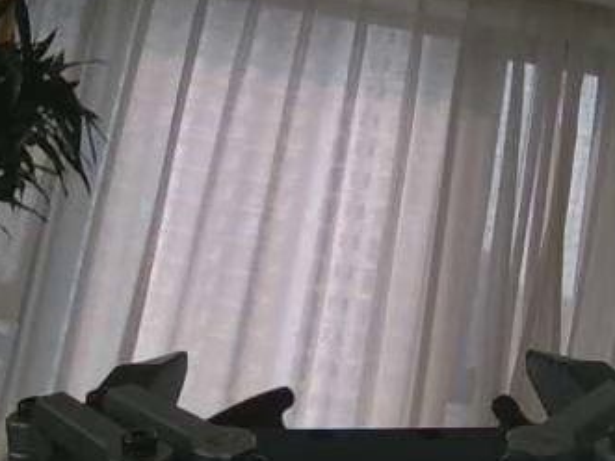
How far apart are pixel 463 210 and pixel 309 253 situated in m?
0.539

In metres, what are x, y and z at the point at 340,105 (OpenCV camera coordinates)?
(0.116, -0.432, 2.500)

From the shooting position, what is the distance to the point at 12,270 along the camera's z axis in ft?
7.989

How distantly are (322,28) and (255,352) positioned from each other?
113.0cm

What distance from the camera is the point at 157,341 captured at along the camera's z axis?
2.381 m

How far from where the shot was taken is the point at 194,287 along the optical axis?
7.927 feet

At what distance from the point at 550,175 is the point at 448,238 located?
420 mm

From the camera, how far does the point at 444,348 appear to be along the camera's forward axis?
2.401m

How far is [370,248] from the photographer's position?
2.440m

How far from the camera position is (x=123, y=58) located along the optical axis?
2.517m

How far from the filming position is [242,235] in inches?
96.03

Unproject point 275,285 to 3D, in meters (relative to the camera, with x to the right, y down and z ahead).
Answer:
(-0.102, 0.178, 2.420)

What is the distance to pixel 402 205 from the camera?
2460 millimetres

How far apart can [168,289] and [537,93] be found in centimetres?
142.9

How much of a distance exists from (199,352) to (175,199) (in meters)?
0.508

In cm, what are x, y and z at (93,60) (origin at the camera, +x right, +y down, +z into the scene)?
(-73.7, -58.9, 251.4)

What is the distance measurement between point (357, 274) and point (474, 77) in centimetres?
80.2

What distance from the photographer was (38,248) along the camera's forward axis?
7.979 feet
